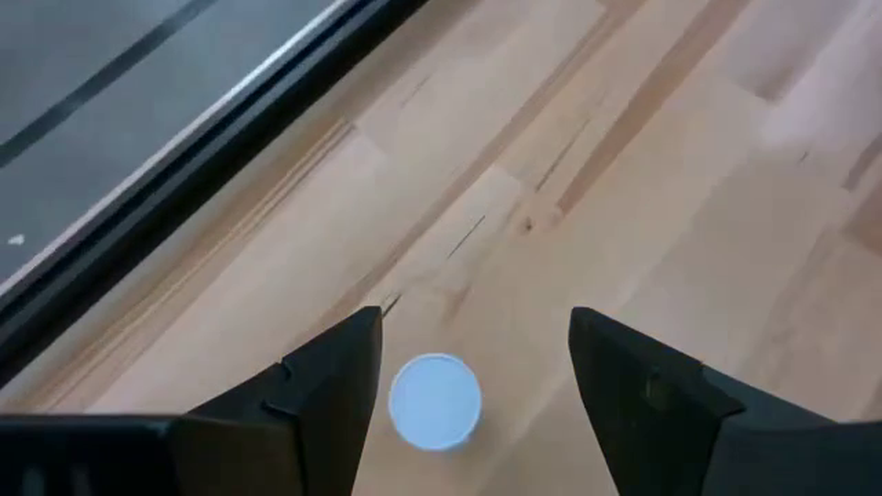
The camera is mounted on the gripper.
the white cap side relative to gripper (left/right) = left
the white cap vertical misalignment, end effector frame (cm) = 2.7 down
